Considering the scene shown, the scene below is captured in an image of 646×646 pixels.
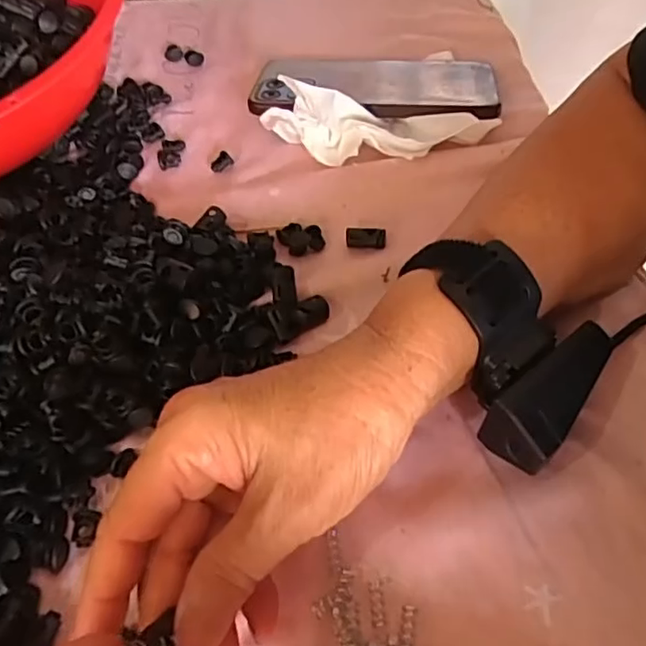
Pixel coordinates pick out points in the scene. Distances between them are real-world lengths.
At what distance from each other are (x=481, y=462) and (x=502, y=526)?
0.027 m

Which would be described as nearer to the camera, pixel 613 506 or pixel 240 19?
pixel 613 506

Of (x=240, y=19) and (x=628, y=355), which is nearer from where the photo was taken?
(x=628, y=355)

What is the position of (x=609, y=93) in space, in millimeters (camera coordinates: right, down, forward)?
(150, -121, 289)

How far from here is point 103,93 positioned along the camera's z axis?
422 millimetres

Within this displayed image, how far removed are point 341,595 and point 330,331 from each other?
4.79 inches

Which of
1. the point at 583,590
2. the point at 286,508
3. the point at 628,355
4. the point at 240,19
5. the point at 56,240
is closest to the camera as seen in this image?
the point at 286,508

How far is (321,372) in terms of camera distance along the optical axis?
220 millimetres

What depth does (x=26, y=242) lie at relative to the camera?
0.312 metres

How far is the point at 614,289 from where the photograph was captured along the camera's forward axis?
305 mm

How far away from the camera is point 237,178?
14.42 inches

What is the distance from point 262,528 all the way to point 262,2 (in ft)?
1.412

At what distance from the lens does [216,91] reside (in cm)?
41.7

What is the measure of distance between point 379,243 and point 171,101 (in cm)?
19.7

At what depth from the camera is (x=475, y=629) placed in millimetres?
241

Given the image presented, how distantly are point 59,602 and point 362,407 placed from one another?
150 mm

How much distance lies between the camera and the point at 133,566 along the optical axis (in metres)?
0.215

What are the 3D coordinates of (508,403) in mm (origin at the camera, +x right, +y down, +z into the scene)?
(75, 30, 239)

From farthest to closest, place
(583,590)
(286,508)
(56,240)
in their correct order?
(56,240), (583,590), (286,508)

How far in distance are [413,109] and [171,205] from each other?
16.0cm

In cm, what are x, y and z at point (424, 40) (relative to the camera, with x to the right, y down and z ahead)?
(8.0, -22.0, 43.7)

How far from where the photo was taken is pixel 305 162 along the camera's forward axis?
372mm

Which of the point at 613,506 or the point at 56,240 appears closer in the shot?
the point at 613,506
